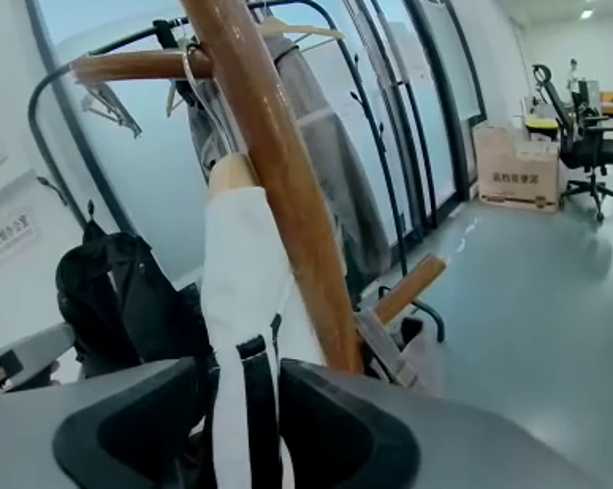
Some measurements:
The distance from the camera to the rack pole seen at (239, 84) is 0.106 m.
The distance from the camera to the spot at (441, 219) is 1.998 m.
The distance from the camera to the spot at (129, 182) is 0.731 m.
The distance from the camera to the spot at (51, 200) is 0.399 m.
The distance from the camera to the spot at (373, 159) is 1.403 m.
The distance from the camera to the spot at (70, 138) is 0.520 m.
